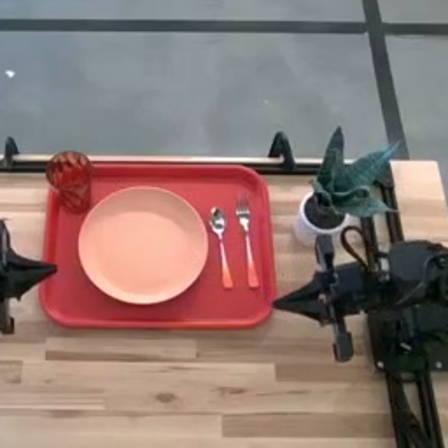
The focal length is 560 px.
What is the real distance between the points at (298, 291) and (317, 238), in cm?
8.1
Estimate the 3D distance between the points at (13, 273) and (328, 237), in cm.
47.2
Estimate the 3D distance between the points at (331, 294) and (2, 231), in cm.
50.9
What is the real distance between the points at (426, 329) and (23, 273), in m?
0.646
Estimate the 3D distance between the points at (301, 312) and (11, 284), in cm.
43.4
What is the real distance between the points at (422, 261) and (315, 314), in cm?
17.1
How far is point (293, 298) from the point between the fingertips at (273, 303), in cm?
2.9
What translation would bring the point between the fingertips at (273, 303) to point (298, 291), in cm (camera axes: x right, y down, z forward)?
3.2, -1.9, -1.3
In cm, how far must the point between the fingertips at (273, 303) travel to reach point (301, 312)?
4.2
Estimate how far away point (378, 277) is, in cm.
77.5
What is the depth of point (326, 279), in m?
0.793
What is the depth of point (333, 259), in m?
0.820
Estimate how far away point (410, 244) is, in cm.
70.8
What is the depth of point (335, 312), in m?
0.790
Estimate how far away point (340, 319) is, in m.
0.773
